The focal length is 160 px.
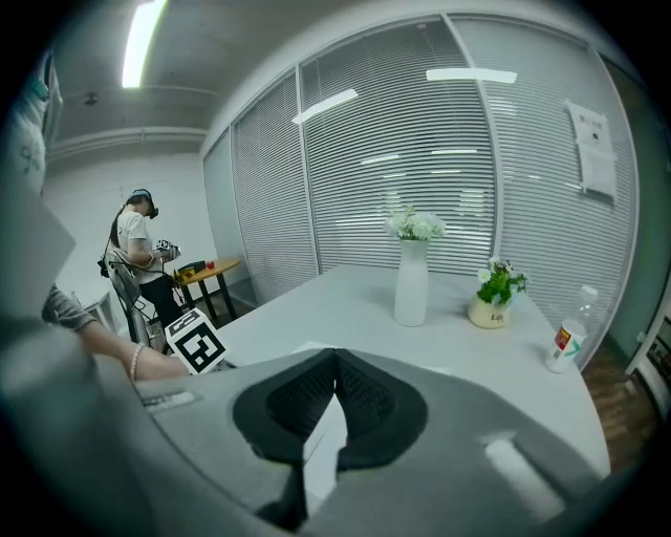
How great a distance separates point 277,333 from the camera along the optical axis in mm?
437

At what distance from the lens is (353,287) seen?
2.313 ft

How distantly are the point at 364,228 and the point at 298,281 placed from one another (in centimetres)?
79.0

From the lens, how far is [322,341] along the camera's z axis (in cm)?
39.2

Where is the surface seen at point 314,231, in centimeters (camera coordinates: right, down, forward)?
(-16.9, -28.1, 114.0)

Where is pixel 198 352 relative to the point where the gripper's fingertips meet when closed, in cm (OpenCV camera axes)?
(-18.3, 6.2, 5.4)

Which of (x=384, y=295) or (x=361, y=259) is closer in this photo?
(x=384, y=295)

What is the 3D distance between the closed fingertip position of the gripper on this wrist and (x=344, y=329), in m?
0.348

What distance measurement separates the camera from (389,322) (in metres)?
0.441

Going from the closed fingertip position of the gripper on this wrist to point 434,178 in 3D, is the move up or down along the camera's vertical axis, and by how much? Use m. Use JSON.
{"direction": "up", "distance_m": 0.508}

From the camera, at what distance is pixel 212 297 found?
2.469 metres

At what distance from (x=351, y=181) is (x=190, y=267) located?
1.692 meters

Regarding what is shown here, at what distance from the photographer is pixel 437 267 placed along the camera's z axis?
0.780 m

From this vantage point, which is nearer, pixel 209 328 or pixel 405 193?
pixel 209 328

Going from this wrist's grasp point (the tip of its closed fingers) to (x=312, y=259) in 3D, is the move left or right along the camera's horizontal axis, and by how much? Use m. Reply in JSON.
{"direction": "left", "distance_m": 0.182}

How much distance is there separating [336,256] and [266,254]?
33.06 inches

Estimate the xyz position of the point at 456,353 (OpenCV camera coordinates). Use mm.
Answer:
(273, 193, 285)

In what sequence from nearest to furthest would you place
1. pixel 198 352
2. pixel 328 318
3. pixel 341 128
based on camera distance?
pixel 198 352
pixel 328 318
pixel 341 128

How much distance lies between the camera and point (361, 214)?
0.925 m

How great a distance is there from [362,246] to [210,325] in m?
0.902

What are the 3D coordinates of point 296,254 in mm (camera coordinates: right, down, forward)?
(-346, -128, 1316)

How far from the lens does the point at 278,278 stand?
5.140ft

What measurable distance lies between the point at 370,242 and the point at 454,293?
547 millimetres

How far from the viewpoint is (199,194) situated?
2043 mm

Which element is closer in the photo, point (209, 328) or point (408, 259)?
point (209, 328)

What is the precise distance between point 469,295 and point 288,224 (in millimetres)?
1273

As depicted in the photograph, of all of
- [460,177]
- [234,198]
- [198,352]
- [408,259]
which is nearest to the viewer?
[198,352]
